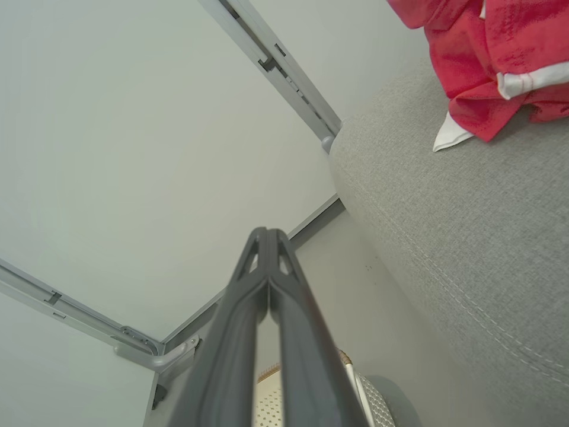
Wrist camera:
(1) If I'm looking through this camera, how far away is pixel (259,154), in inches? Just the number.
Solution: 32.1
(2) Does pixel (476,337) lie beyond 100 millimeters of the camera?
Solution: Yes.
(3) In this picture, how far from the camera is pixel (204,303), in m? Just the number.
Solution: 1.030
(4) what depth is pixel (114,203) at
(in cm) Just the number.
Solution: 80.2
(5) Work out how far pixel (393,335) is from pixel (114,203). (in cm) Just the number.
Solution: 78.6
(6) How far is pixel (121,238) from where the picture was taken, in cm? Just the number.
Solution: 85.6
